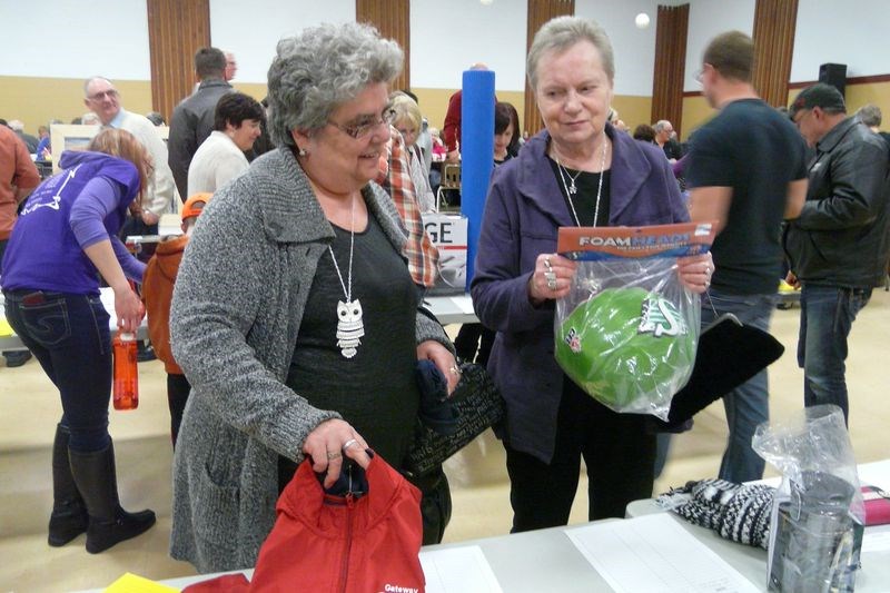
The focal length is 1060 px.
What's the depth to the black handbag?
A) 0.97 m
B) 1.97 m
C) 0.48 m
=> B)
What's the depth to the blue pool noodle?
A) 0.85 m
B) 0.44 m
C) 1.66 m
D) 3.25 m
=> D)
What's the depth to the silver owl pendant necklace near (350, 306)?
A) 0.47 m
B) 0.25 m
C) 0.90 m
D) 1.69 m
=> D)
What's the depth to the black rubber boot near (65, 495)?
A) 3.01 m
B) 6.14 m
=> A)
